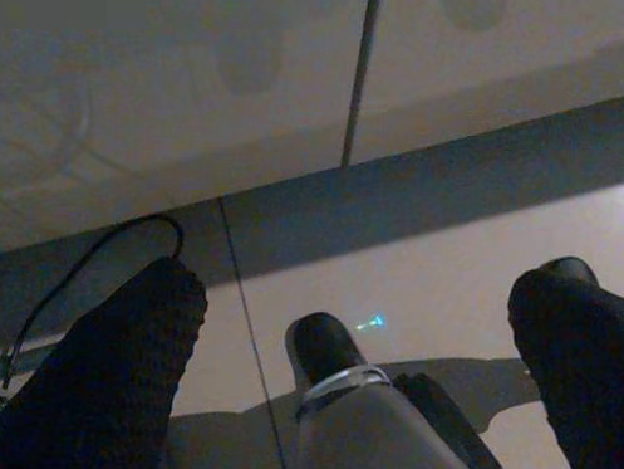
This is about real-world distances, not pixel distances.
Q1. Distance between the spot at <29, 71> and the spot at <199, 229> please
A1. 38.5cm

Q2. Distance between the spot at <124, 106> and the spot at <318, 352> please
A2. 36.1cm

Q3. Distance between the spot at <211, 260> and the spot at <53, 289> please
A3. 19.1cm

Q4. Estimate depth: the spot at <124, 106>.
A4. 29.9cm

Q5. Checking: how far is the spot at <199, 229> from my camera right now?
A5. 61.7cm

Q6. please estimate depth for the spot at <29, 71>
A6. 23.9cm

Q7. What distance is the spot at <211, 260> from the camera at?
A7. 61.6cm

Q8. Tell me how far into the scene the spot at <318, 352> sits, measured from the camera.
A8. 57.0cm

